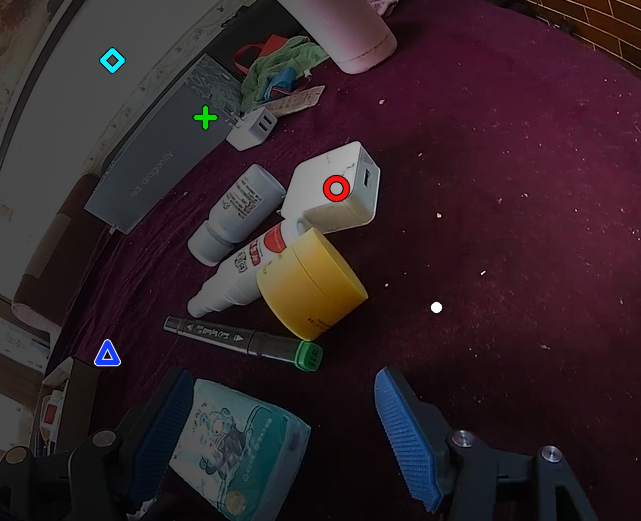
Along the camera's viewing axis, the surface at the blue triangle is 30 cm out.
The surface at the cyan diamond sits 117 cm from the camera.
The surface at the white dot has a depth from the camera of 12 cm.
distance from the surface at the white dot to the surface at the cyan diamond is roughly 181 cm
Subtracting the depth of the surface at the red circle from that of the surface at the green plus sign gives 20 cm.
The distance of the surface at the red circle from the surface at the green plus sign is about 29 cm.
